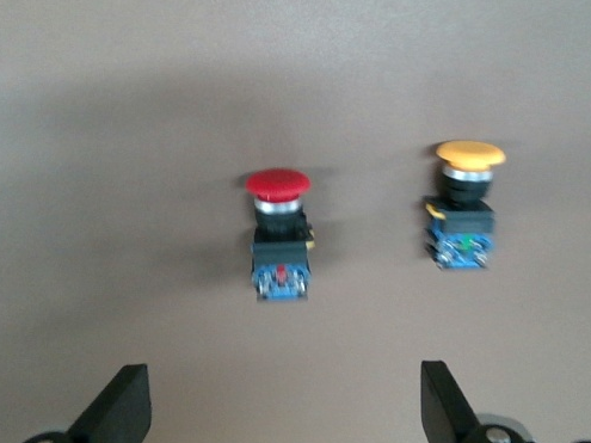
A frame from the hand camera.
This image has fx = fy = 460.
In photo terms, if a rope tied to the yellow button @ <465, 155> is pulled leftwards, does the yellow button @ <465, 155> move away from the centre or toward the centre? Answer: toward the centre
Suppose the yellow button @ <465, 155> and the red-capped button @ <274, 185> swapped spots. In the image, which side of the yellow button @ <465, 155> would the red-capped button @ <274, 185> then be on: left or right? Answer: right
